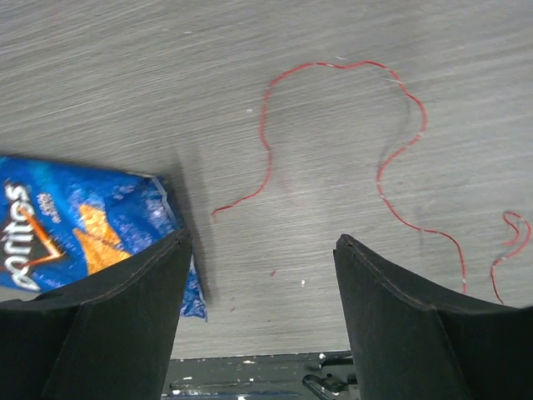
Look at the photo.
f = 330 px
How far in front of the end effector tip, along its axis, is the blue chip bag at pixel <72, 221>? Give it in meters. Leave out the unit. 0.125
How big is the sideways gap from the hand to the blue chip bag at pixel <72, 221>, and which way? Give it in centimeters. 21.0 to the left
